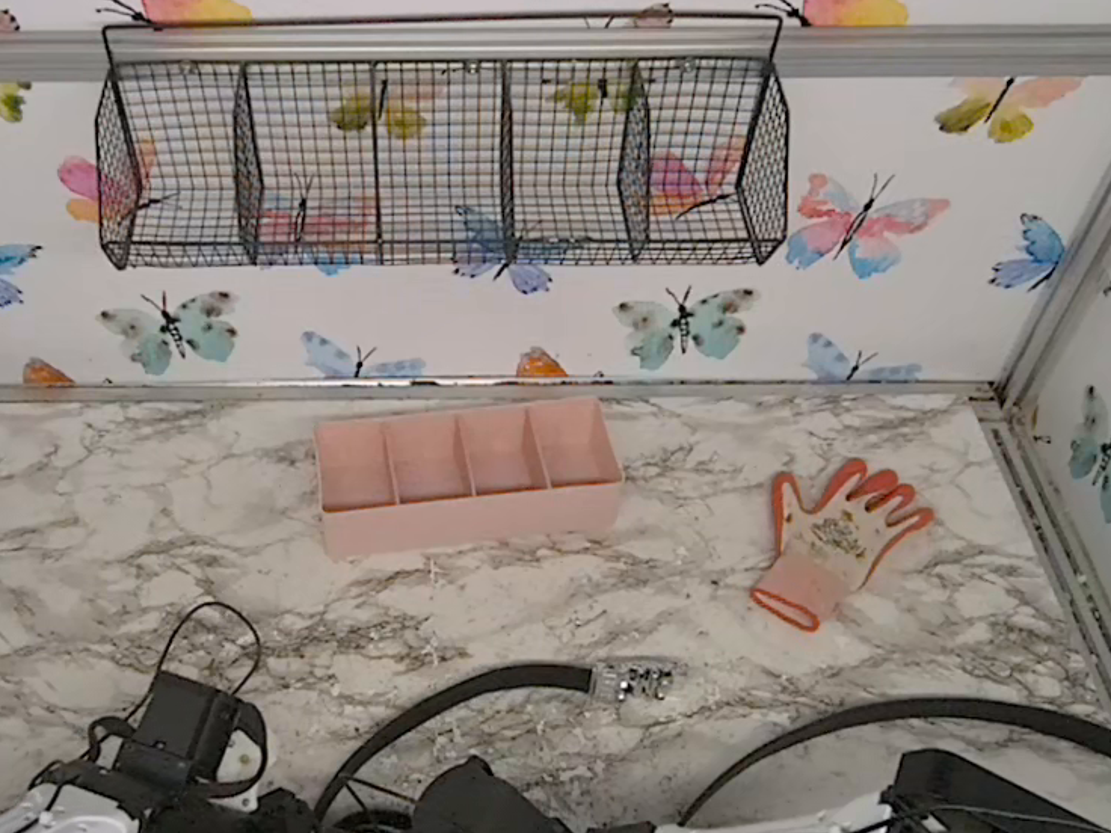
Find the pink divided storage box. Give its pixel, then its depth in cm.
(483, 471), 116.5 cm
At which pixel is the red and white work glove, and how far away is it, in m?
(824, 550), 1.089 m
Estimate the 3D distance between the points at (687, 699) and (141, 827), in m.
0.532
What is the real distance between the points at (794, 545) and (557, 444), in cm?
25.5
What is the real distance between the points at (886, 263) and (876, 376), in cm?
15.0
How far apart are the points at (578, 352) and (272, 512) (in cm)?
38.9
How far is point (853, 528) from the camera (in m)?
1.095
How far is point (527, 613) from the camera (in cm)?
105.0
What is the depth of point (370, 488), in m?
1.160
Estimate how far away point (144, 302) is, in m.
1.201
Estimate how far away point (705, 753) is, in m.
0.966
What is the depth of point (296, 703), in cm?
100.1
